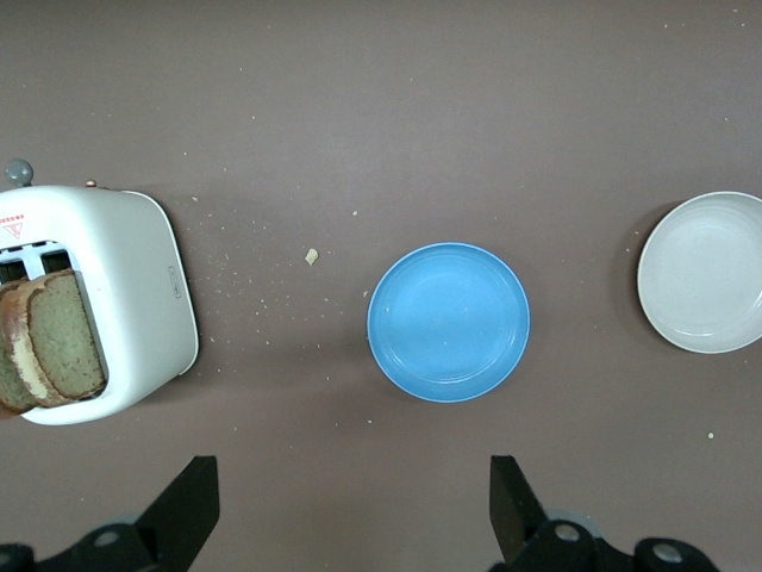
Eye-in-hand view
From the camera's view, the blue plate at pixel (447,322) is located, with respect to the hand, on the right.
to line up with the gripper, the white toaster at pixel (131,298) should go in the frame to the right.
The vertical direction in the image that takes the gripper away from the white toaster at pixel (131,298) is down.
